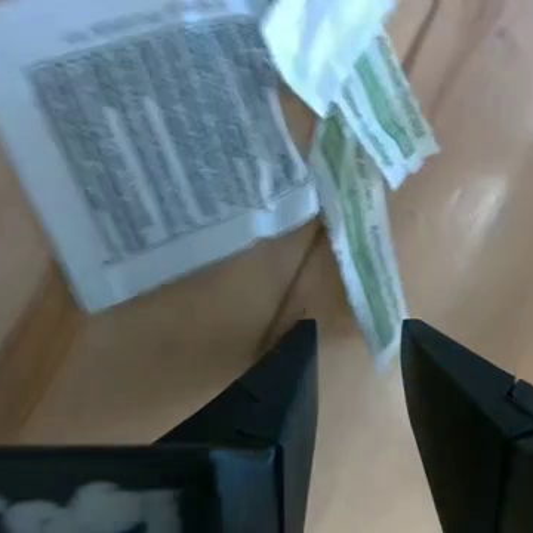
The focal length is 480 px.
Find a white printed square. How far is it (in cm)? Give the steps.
Pixel: (157, 141)
Edges: (13, 168), (269, 59)
Span in the image = sqrt((269 - 13)^2 + (168 - 59)^2) = 278 px
Real span ≈ 4.9 cm
Depth = focal length * real span / span in the image = 480 * 4.9 / 278 = 8.5 cm
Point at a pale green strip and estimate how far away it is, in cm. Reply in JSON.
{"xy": [359, 274], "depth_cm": 11.3}
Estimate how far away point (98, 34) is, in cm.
8.0
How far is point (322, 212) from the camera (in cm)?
10.7
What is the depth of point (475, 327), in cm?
13.9
